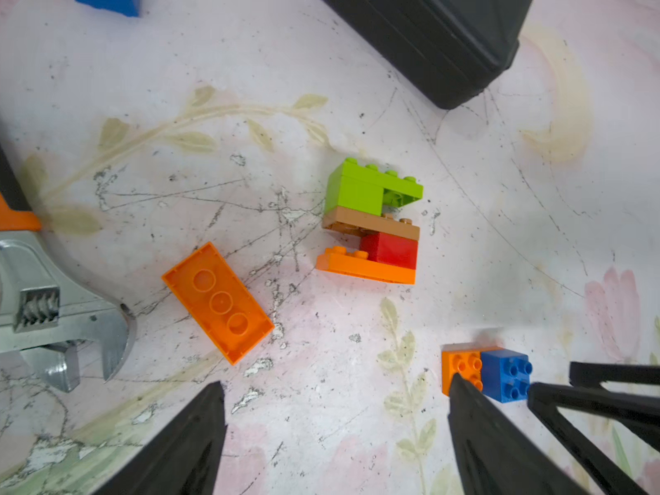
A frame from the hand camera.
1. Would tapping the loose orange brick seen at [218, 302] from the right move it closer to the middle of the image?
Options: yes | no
no
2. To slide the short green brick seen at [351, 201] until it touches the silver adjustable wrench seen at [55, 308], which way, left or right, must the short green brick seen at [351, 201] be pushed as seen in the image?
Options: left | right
left
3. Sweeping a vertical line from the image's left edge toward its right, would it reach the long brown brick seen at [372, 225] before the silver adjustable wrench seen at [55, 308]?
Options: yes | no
no
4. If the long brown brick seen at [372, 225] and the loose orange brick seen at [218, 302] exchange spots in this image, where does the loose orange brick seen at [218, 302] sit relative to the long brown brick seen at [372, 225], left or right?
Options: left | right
right
